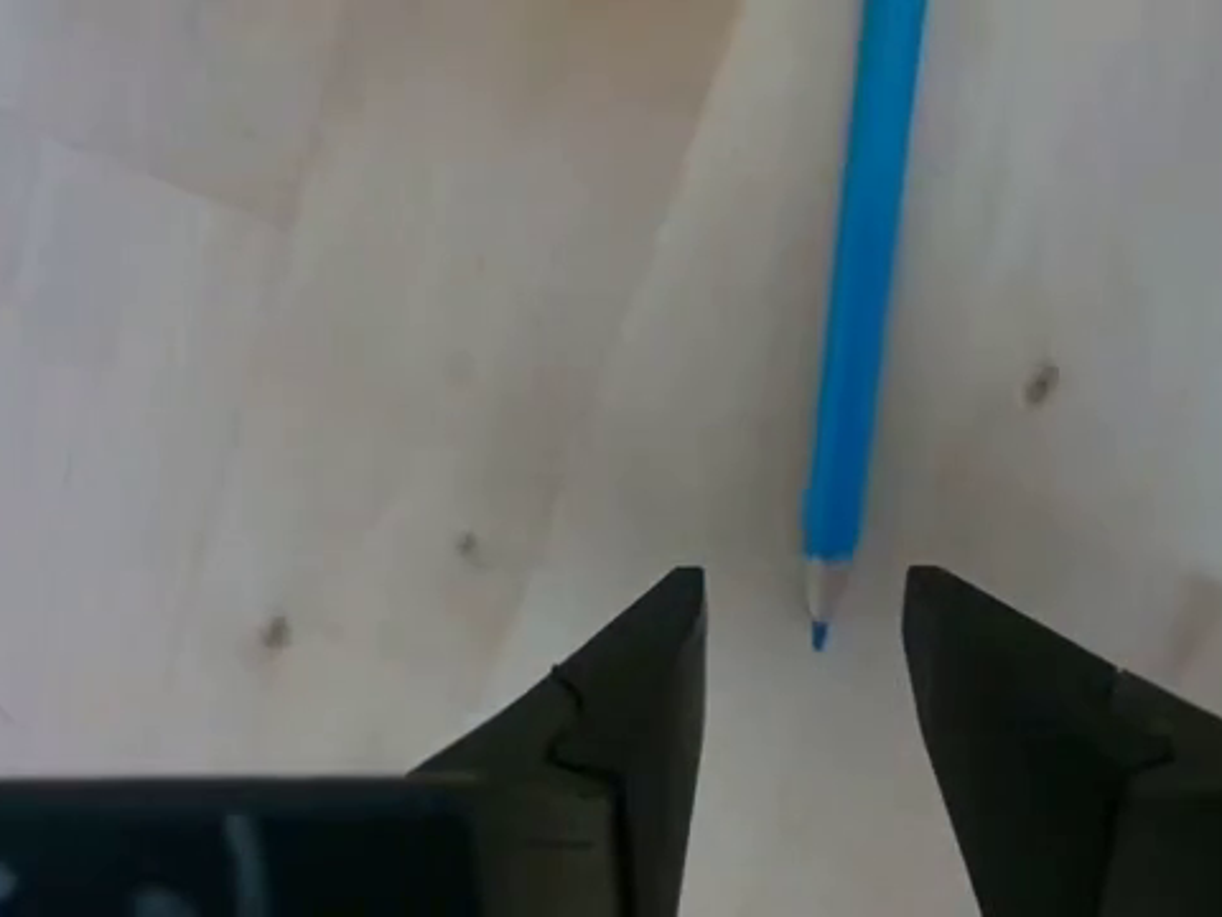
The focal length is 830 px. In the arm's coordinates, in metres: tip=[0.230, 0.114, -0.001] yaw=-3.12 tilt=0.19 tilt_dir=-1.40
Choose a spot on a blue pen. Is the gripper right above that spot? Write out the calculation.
Blue pen: pixel (851, 284)
Going straight down, the gripper lands at: (810, 593)
Gap right in the picture ≈ 0.005 m
Gap up in the picture ≈ 0.042 m
Picture right, in the arm's axes = (cos(yaw), sin(yaw)) = (cos(-3.12), sin(-3.12)) = (-1.000, -0.022)
Picture up, in the arm's axes = (-sin(yaw), cos(yaw)) = (0.022, -1.000)
Move = gap right × picture right + gap up × picture up = 0.005 × (-1.000, -0.022) + 0.042 × (0.022, -1.000) = (-0.004, -0.042) m
New position = tip + move = (0.230, 0.114) + (-0.004, -0.042) = (0.226, 0.072) m
Length of the move = √((-0.004)² + (-0.042)²) = 0.042 m
Lined up (within 0.02 m)? 0.042 ≥ 0.02, so no
